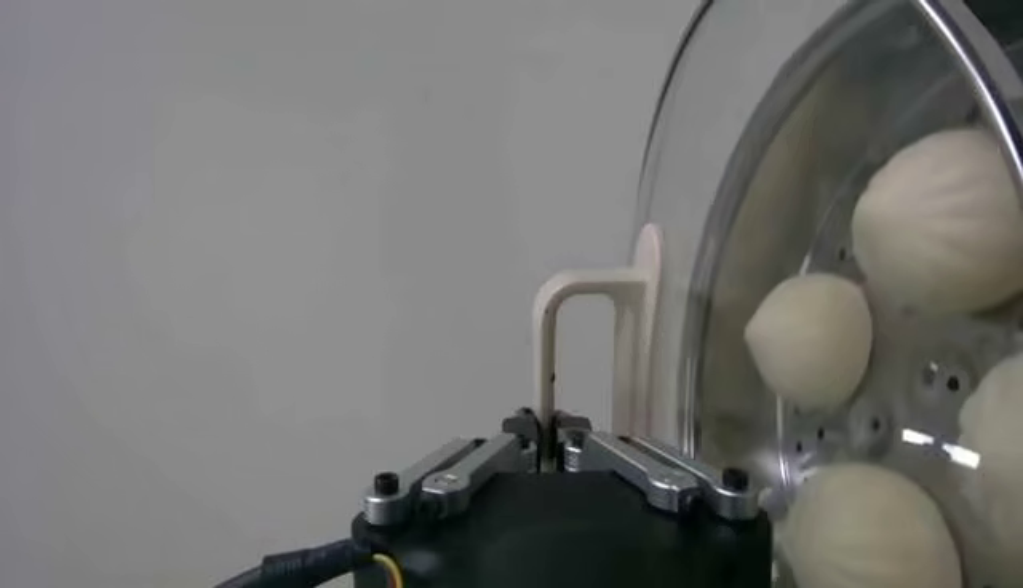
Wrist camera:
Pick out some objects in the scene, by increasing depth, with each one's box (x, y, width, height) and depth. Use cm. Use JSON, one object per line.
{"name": "white steamed bun", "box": [852, 129, 171, 184], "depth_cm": 20.2}
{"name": "white steamed bun", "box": [780, 463, 181, 125], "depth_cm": 22.3}
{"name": "white steamed bun", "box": [745, 273, 128, 136], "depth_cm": 28.0}

